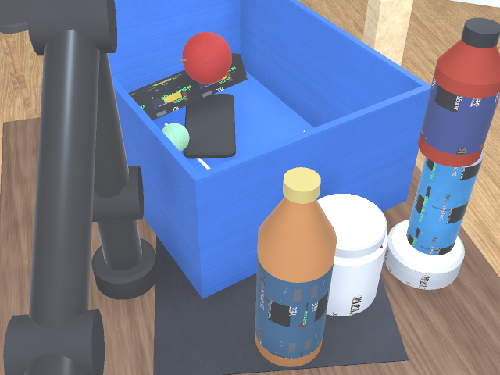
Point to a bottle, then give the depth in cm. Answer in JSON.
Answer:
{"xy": [462, 97], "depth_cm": 53.7}

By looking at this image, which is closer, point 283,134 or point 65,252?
point 65,252

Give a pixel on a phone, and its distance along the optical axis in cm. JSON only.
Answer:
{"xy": [211, 127], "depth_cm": 88.8}

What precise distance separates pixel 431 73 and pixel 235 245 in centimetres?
216.5

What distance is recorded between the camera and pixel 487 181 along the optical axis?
2.09 m

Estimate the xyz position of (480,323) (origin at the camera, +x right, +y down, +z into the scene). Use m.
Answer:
(0.244, 0.144, 0.658)

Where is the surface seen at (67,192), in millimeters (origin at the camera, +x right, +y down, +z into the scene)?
(-127, 4, 432)

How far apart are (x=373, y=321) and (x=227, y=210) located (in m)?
0.20

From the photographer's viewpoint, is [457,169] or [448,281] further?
[448,281]

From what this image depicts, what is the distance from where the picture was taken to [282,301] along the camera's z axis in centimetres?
55.0

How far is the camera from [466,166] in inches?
23.12

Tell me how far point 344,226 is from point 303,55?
33.9 centimetres

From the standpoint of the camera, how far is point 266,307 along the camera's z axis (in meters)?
0.57

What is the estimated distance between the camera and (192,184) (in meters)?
0.57

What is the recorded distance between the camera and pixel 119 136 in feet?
1.81

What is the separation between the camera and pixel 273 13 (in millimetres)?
897

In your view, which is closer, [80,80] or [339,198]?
[80,80]

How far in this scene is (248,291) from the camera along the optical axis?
0.69m

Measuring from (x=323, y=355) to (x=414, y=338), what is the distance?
98 mm
